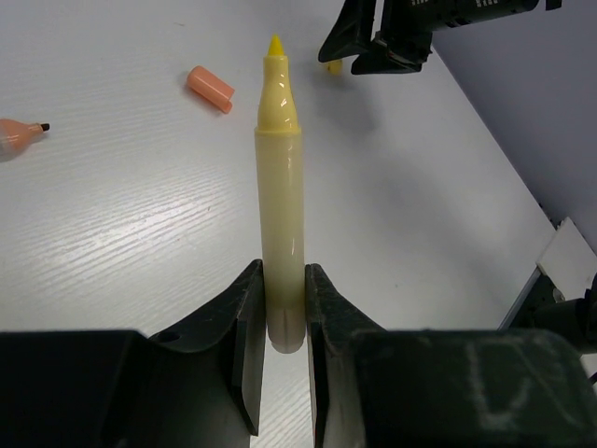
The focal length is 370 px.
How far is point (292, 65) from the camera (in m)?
0.415
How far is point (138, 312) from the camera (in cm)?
23.9
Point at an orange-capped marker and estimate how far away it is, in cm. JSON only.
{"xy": [17, 134], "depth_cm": 23.0}
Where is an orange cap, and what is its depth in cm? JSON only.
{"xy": [201, 79], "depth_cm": 31.8}
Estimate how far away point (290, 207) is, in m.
0.109
